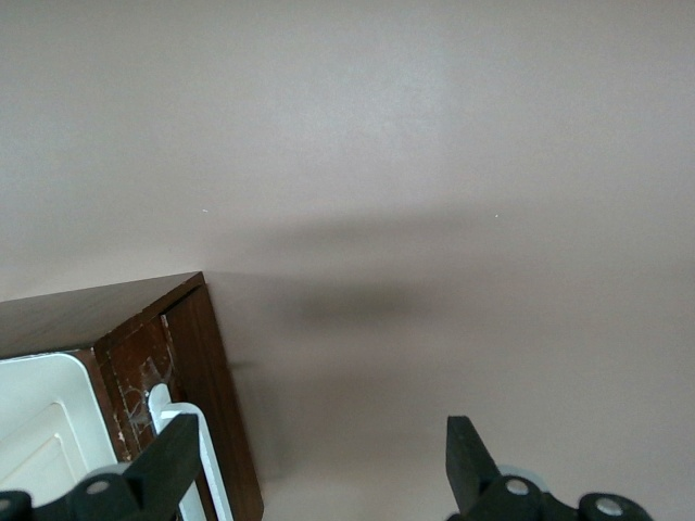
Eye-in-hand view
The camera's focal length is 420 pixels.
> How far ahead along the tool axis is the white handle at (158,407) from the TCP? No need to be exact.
0.18 m from the fingertips.
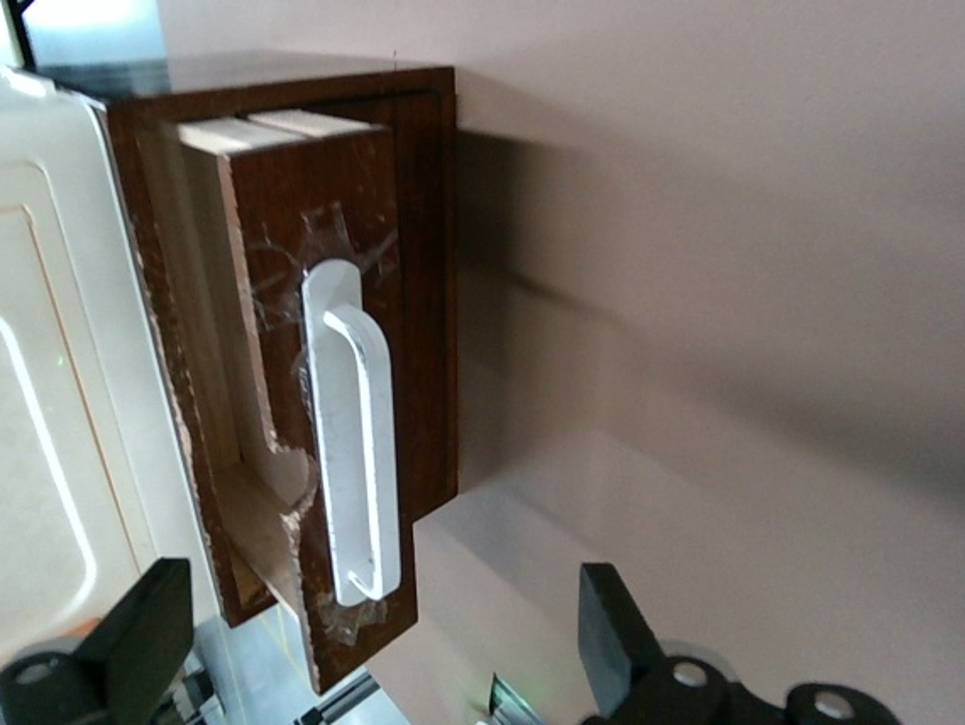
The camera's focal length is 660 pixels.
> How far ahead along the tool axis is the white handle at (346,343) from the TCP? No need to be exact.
0.15 m from the fingertips.
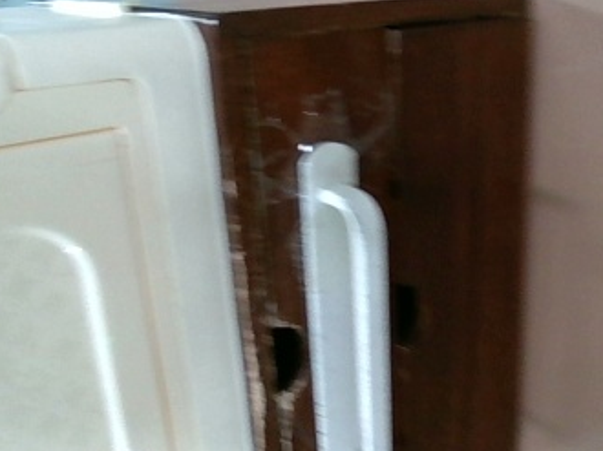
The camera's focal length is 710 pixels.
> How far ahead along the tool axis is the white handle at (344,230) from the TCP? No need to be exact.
0.19 m from the fingertips.
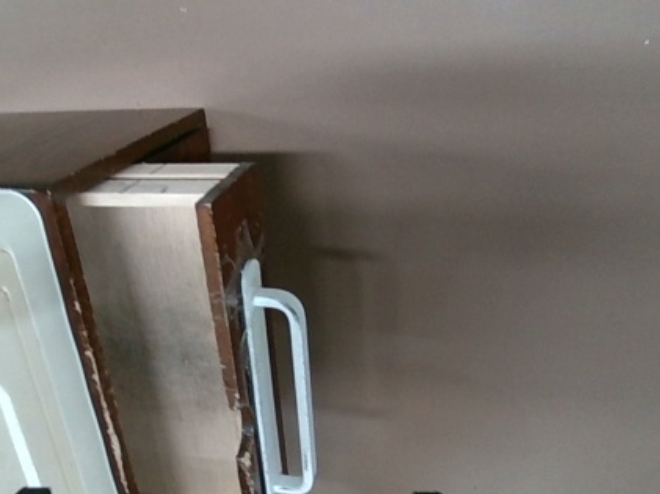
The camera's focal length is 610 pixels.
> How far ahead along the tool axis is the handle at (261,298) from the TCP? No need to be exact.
0.23 m from the fingertips.
